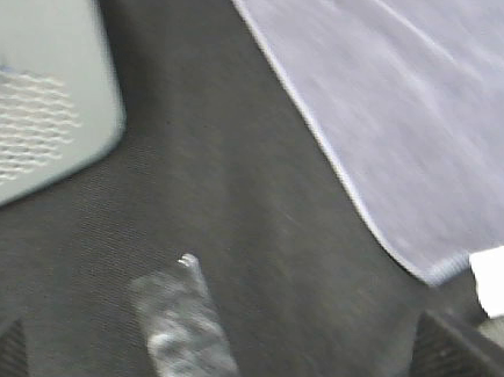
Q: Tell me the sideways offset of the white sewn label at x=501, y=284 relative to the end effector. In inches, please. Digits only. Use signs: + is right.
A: 6.9
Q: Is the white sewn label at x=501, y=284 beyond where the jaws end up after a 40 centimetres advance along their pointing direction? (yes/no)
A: No.
